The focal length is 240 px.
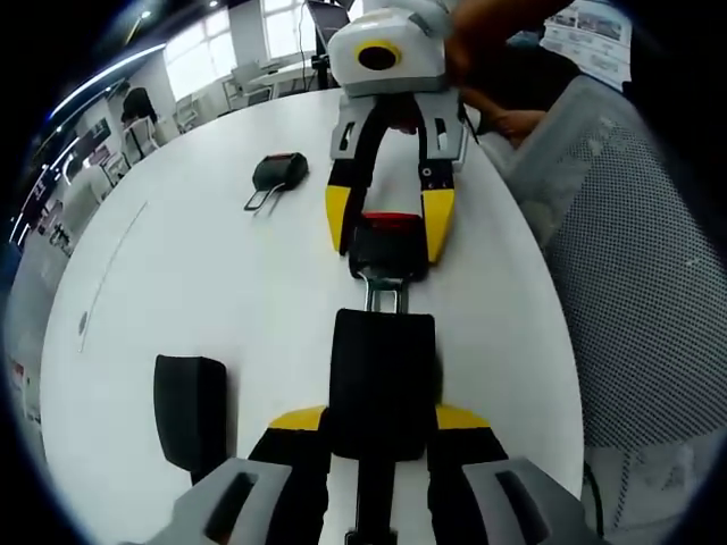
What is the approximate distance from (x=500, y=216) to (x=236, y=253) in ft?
0.80

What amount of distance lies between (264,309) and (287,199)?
0.12 m

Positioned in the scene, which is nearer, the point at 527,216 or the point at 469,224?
the point at 469,224

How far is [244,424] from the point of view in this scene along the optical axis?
117 millimetres

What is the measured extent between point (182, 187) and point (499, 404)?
1.539 ft

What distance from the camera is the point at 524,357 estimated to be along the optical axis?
0.13 meters

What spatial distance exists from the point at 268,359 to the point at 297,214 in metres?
0.13

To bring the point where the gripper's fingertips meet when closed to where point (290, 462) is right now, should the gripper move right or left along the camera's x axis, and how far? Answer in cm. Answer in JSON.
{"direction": "left", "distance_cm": 3.0}

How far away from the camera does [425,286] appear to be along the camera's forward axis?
16.1 centimetres

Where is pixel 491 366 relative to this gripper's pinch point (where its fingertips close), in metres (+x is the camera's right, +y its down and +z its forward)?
(0.070, -0.011, 0.016)

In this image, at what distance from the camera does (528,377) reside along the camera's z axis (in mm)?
125

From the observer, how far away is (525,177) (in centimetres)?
21.3

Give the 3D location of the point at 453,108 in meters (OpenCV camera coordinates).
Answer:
(0.056, -0.128, 0.126)

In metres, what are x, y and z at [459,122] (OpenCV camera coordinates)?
(0.059, -0.116, 0.128)

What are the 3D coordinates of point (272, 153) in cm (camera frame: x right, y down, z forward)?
(-14.2, -19.1, 27.6)

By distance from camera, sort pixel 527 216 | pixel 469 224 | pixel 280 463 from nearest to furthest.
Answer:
1. pixel 280 463
2. pixel 469 224
3. pixel 527 216

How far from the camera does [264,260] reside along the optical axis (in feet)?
0.58

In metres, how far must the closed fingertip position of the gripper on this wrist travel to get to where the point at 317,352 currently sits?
0.05

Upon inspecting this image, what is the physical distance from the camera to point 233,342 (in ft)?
0.47

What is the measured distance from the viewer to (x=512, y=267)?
16.8 centimetres

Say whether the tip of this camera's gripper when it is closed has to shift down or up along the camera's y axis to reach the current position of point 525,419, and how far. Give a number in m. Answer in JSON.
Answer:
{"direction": "down", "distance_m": 0.022}

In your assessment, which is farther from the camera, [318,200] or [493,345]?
[318,200]

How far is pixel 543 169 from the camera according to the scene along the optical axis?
0.19 metres

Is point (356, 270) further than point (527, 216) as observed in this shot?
No

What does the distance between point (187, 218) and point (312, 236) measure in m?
0.19

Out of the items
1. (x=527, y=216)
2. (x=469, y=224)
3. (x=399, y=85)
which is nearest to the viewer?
(x=399, y=85)

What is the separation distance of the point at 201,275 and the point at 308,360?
13.2cm
